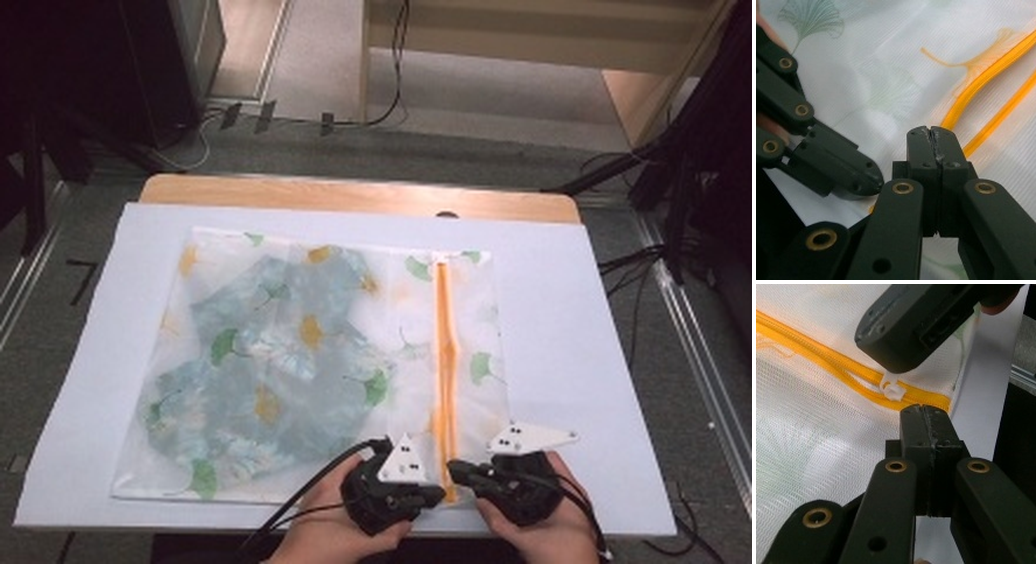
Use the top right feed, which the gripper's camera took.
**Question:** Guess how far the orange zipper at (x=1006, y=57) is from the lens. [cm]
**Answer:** 13.2 centimeters

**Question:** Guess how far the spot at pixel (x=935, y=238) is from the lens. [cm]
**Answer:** 10.0 centimeters

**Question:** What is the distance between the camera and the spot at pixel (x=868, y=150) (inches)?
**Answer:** 5.4 inches

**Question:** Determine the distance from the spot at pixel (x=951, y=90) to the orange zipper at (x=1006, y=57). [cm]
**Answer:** 3.4 centimeters

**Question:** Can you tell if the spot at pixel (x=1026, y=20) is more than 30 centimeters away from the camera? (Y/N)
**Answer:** N

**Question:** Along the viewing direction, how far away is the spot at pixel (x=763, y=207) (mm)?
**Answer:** 208 millimeters

